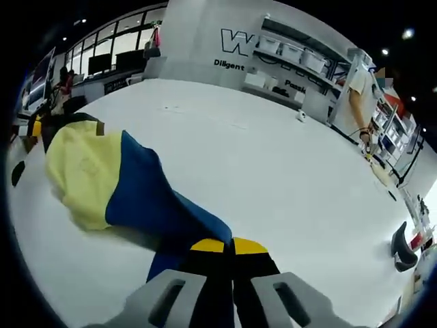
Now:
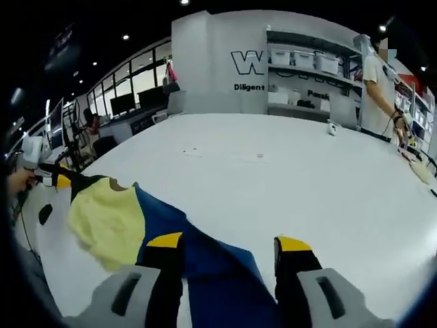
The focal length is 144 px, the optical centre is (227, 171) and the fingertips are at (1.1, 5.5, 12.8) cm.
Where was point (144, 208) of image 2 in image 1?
[125, 154]
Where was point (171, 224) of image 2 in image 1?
[148, 173]
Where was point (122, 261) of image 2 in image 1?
[93, 208]
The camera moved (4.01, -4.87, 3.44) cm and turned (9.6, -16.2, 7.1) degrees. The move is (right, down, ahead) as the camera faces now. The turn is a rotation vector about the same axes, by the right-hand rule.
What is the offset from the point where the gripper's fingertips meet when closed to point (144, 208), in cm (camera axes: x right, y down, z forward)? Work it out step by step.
Same point in image 1: (125, 154)
Lens distortion: too large to triangulate
Depth by eye ~ 21.7 cm
Right of the camera ~ -14.5 cm
Down from the camera ~ 6.4 cm
From the fingertips = (right, down, depth) - fingertips = (-14.5, 6.4, 21.7) - (1.1, 5.5, 12.8) = (-15.6, 0.9, 8.9) cm
Between the fingers? no
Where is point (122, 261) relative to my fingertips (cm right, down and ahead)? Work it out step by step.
Same point in image 1: (93, 208)
Lens distortion: too large to triangulate
Depth by eye ~ 14.0 cm
Right of the camera ~ -15.6 cm
Down from the camera ~ 13.4 cm
From the fingertips = (right, down, depth) - fingertips = (-15.6, 13.4, 14.0) - (1.1, 5.5, 12.8) = (-16.7, 7.9, 1.2) cm
Between the fingers? no
